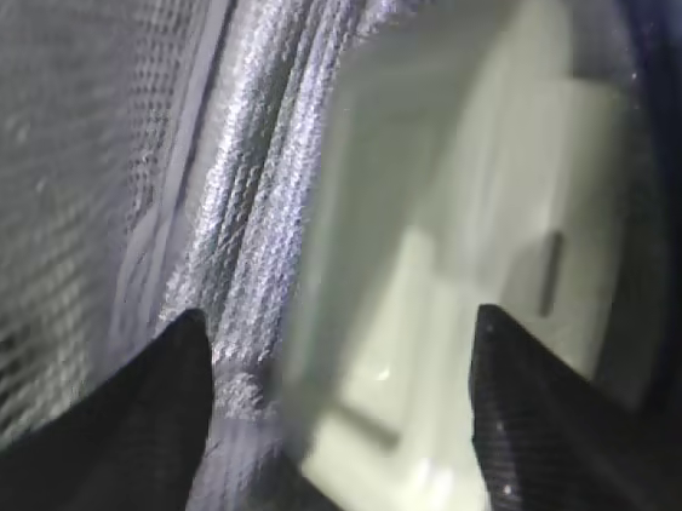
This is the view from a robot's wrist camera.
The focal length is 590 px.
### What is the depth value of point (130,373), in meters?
~0.09 m

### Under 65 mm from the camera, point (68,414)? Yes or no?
no

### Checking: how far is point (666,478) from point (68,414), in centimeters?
~7 cm

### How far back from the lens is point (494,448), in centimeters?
~11 cm

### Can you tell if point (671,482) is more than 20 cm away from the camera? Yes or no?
no

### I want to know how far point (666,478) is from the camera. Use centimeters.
~7 cm

